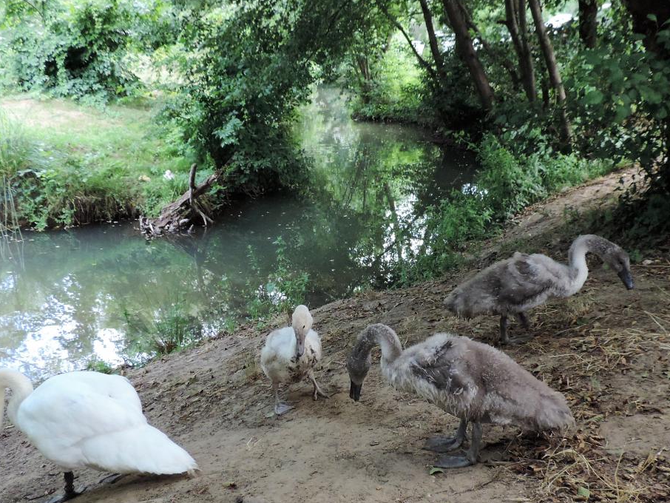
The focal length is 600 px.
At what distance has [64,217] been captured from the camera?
54.7 ft

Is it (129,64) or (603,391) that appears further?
(129,64)

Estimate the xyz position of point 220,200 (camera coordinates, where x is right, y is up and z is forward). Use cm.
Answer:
(-346, 151, 1830)

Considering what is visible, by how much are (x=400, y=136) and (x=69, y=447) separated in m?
25.1

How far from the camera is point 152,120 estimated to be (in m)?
20.1

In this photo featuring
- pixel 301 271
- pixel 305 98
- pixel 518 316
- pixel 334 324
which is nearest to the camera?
pixel 518 316

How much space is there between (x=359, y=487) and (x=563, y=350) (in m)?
2.49

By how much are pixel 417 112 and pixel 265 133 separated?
10.4m

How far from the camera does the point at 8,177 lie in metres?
16.4

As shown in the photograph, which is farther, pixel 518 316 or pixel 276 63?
pixel 276 63

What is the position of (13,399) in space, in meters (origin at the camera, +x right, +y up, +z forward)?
(-2.88, -1.33, 5.41)

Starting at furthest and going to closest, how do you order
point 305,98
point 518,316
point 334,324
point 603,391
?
point 305,98
point 334,324
point 518,316
point 603,391

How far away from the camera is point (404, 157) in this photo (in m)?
24.0

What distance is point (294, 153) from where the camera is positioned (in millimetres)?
20708

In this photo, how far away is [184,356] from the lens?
9.24 metres

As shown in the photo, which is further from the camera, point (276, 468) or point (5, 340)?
point (5, 340)

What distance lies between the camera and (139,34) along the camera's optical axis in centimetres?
1923

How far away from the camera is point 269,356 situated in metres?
5.99

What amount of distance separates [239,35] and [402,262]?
8.13m

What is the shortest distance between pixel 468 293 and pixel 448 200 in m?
10.8

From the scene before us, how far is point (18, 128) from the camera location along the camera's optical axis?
17.2 metres

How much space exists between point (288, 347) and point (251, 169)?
45.8ft

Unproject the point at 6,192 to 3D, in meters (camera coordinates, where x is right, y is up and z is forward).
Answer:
(-8.77, 1.55, 16.39)
